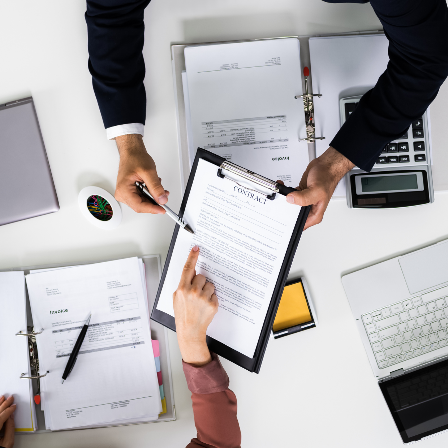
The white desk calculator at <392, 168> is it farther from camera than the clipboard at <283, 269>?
yes
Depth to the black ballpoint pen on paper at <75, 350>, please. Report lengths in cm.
about 87.0 cm
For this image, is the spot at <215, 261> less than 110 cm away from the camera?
yes
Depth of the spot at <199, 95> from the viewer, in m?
about 0.877 m
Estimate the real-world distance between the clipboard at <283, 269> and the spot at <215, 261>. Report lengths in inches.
about 4.4 in
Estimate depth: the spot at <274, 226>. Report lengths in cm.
about 73.4 cm
